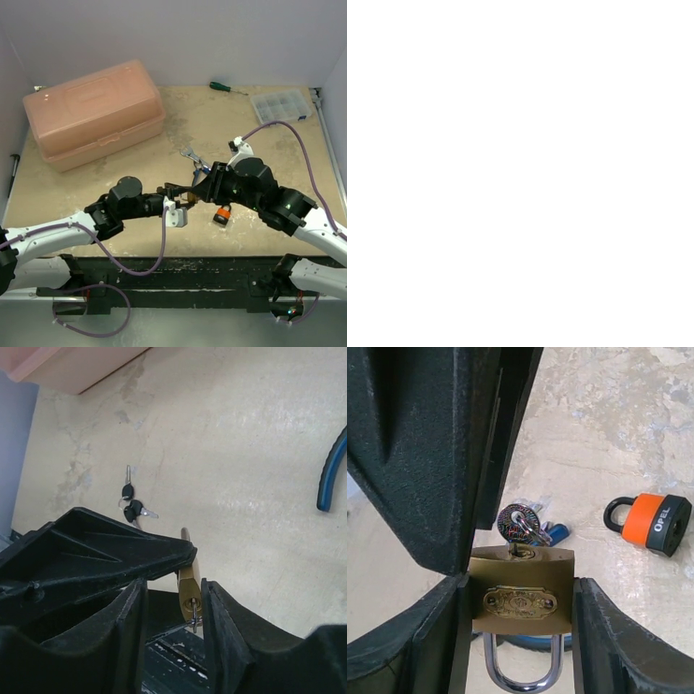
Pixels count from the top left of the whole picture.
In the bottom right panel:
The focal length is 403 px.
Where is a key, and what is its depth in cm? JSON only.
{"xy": [518, 522], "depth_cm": 13.5}
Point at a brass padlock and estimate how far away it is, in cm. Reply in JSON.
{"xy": [521, 597], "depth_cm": 13.6}
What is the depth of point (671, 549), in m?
0.301
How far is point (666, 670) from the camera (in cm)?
6.8
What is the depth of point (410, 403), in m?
0.089
